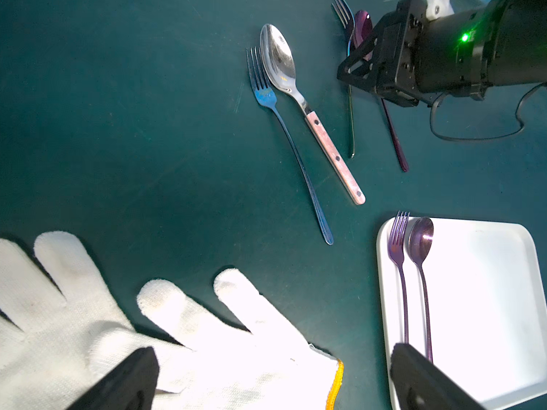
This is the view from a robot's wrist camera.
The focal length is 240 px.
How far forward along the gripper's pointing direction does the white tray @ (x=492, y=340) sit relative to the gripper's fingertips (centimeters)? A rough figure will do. 15 cm
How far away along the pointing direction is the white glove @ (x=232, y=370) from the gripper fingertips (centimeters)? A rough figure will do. 6 cm
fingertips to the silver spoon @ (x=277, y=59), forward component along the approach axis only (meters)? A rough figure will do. 0.23 m
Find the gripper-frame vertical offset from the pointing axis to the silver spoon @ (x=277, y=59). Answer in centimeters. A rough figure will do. Up: 10 cm
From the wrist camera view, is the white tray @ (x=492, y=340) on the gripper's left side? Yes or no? No
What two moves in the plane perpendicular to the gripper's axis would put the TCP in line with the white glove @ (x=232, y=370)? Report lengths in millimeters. Left: 36 mm / down: 118 mm
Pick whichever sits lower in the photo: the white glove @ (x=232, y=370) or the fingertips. The white glove @ (x=232, y=370)
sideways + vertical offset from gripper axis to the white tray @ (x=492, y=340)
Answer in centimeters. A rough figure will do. Right: 29 cm / down: 21 cm
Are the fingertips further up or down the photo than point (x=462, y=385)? Up
